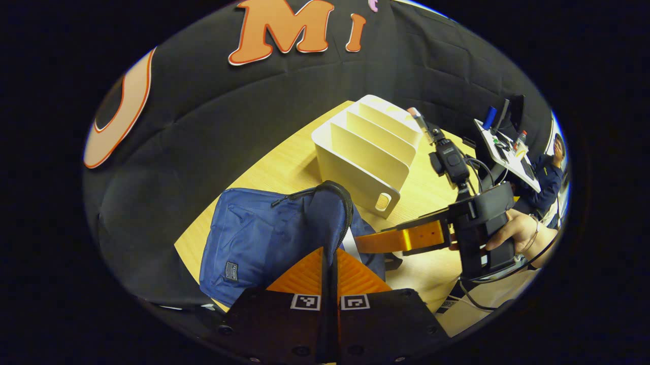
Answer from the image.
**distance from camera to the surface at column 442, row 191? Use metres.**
It's roughly 0.448 metres from the lens.

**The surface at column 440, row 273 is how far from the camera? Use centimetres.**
Around 28.3 centimetres.

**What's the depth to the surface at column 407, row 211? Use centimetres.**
Around 41.9 centimetres.

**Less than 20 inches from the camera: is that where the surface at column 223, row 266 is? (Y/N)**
Y.

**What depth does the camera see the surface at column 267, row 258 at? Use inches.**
Somewhere near 11.3 inches.

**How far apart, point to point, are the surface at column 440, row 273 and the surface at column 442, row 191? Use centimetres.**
It's about 30.8 centimetres.

